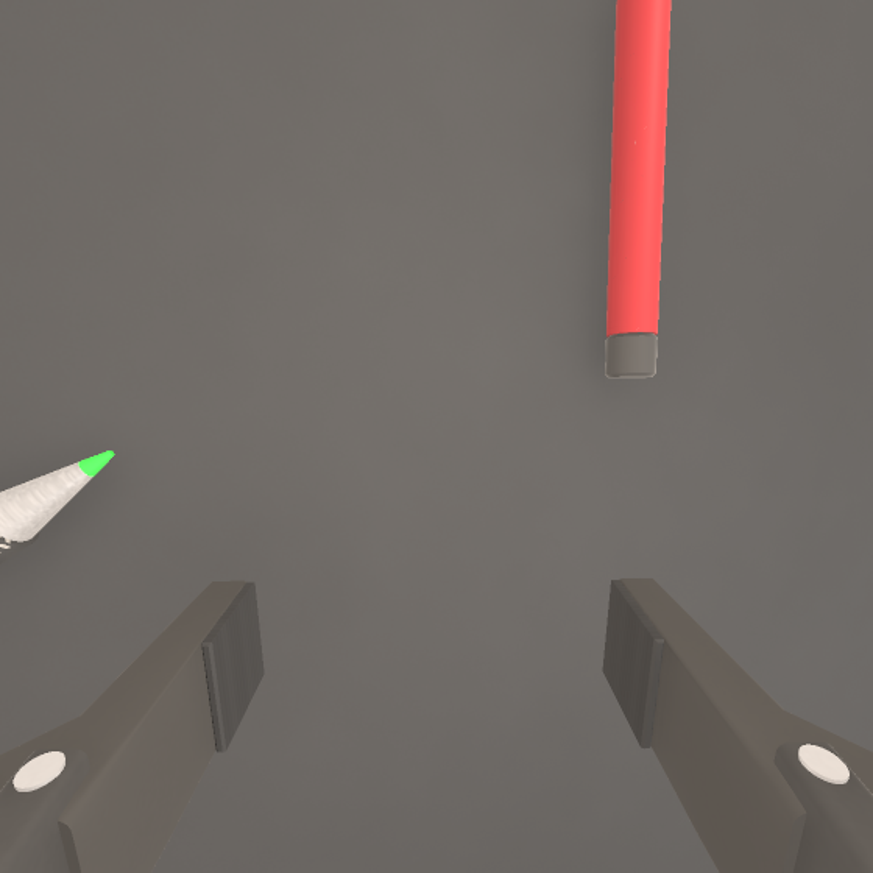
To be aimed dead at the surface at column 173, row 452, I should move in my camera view up.
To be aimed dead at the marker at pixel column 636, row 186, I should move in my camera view up.
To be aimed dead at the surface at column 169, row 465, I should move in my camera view up.
